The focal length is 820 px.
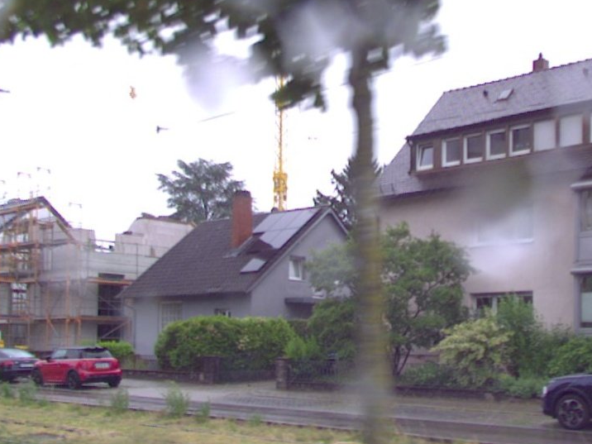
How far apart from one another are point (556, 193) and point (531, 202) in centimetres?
95

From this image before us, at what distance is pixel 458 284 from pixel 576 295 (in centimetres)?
387

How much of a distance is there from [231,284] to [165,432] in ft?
71.5

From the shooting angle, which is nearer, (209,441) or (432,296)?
(209,441)

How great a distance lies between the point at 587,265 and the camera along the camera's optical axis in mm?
24251

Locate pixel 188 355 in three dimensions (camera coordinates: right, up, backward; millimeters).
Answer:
(-4001, -4861, -30869)

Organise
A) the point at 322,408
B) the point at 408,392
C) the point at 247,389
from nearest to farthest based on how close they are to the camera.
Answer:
the point at 322,408 < the point at 408,392 < the point at 247,389

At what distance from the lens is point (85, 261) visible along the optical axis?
4732cm

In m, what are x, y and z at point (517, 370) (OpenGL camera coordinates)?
(6.42, -4.16, -23.23)

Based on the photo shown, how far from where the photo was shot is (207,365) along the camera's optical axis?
2989 centimetres

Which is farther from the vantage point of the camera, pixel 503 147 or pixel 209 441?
pixel 503 147

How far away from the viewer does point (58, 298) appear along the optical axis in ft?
157

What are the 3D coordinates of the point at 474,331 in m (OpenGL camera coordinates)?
(5.11, -3.03, -23.15)

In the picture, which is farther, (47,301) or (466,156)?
(47,301)

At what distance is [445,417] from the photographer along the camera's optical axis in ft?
60.5

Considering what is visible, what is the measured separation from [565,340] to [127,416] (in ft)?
43.2

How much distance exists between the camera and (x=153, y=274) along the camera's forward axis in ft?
141

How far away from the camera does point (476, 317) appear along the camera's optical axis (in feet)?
91.8

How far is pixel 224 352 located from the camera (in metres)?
31.0

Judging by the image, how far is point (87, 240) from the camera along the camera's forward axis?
2082 inches

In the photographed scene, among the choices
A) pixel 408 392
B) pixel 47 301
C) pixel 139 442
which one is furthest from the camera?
pixel 47 301

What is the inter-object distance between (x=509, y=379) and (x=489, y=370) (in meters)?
0.66

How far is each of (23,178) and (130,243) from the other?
8.91 metres
